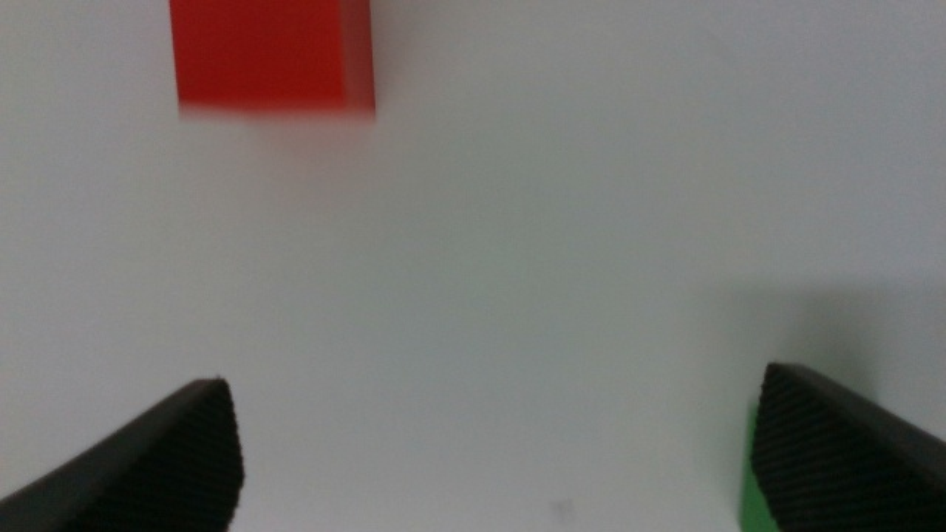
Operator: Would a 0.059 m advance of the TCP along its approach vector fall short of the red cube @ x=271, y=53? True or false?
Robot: true
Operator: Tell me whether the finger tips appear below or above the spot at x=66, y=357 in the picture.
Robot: below
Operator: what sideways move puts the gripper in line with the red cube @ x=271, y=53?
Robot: left by 0.063 m
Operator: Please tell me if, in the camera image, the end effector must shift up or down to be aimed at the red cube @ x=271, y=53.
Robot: up
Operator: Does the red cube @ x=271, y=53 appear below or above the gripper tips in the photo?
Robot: above
